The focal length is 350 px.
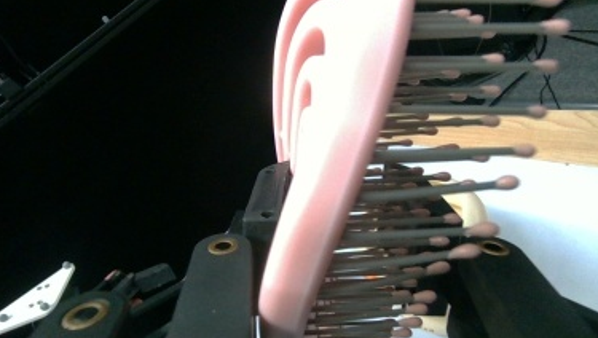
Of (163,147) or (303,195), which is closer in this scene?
(303,195)

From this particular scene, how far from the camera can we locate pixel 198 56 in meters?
1.06

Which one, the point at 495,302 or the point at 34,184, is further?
the point at 34,184

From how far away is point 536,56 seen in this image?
139.4cm

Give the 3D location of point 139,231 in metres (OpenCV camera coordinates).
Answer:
(-0.488, 0.193, 1.056)

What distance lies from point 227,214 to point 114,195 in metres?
0.36

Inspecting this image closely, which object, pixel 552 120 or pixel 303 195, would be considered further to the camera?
pixel 552 120

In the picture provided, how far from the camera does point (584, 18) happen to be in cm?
139.1

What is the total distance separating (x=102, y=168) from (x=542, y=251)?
102.1 cm

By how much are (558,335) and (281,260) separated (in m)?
0.04

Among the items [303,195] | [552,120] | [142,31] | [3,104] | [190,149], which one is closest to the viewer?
[303,195]

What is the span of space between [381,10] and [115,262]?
3.869ft

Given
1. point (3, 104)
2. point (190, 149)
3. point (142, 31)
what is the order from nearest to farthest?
point (3, 104)
point (142, 31)
point (190, 149)

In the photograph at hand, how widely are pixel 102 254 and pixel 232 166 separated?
468 millimetres

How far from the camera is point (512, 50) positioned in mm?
1389

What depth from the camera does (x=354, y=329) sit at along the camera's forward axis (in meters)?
0.08

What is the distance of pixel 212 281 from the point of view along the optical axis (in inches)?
2.49

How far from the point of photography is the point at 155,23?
0.98m

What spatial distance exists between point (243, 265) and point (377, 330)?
0.04 metres

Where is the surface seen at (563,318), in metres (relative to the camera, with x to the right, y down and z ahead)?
(0.042, 0.023, 0.053)

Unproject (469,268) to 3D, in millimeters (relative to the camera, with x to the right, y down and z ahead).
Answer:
(34, 20, 67)

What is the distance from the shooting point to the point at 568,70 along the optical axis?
125.1 cm

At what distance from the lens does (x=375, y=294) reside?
7.4 cm
